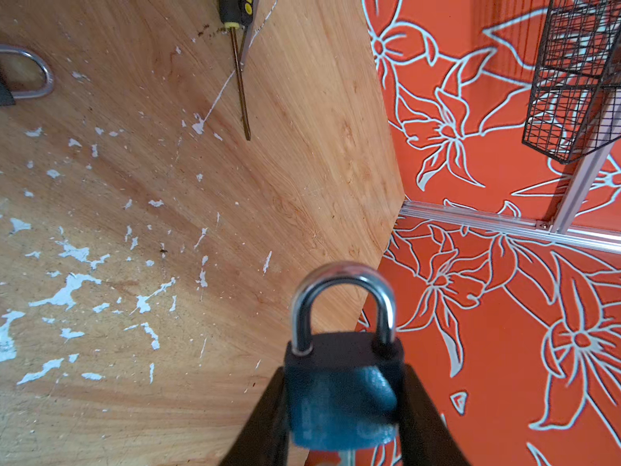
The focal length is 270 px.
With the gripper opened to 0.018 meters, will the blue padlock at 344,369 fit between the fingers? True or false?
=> false
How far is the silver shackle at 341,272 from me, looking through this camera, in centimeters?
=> The silver shackle at 341,272 sits about 7.4 centimeters away.
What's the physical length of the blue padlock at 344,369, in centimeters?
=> I'd put the blue padlock at 344,369 at 5.9 centimeters.
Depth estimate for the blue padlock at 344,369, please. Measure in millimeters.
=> About 79 millimeters from the camera.
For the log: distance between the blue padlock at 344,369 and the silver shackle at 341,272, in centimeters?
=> It comes to 2.8 centimeters.
